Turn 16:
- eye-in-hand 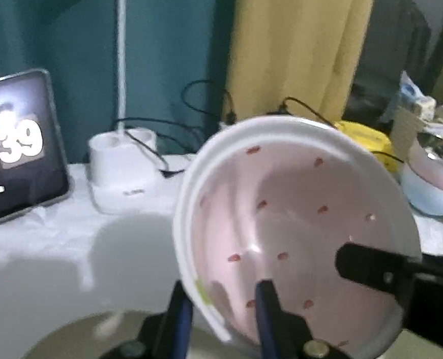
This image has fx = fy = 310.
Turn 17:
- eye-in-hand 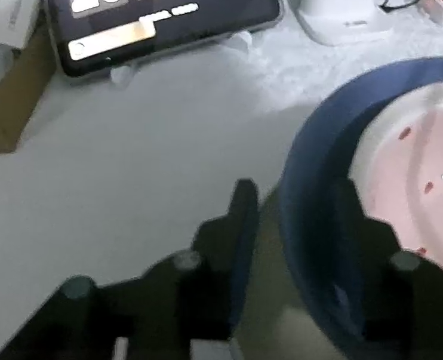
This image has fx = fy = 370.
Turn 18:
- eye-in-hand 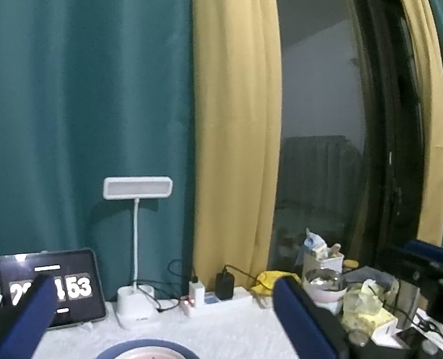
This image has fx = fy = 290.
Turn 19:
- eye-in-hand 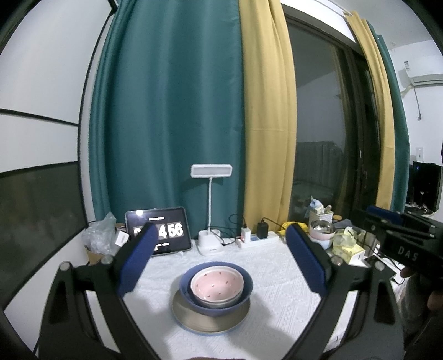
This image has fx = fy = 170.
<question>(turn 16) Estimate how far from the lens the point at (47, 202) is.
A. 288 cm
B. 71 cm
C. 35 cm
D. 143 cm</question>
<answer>C</answer>
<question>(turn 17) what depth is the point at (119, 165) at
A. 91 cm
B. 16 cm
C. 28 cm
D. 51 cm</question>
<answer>C</answer>
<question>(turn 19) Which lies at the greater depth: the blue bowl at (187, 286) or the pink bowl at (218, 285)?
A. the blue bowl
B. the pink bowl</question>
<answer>B</answer>
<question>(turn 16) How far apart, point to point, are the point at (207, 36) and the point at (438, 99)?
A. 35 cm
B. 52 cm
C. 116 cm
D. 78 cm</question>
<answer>C</answer>
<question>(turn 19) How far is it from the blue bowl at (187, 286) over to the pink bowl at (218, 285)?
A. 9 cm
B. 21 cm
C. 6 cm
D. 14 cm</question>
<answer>A</answer>
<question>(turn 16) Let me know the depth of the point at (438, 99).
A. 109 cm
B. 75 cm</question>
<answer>A</answer>
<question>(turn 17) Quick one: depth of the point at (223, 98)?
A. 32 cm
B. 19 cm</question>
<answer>A</answer>
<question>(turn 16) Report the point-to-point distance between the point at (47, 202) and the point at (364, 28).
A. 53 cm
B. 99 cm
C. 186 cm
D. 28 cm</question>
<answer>A</answer>
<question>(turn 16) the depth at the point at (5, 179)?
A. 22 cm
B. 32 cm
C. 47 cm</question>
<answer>B</answer>
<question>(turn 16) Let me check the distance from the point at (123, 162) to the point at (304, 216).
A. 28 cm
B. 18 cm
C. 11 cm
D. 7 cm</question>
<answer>A</answer>
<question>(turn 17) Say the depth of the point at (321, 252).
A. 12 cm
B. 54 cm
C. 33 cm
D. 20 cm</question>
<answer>A</answer>
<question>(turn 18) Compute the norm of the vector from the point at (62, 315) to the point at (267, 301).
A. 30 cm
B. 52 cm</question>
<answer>B</answer>
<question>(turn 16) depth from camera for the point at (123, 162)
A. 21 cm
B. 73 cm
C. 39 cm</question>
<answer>C</answer>
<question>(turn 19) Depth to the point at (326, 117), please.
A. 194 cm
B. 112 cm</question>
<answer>B</answer>
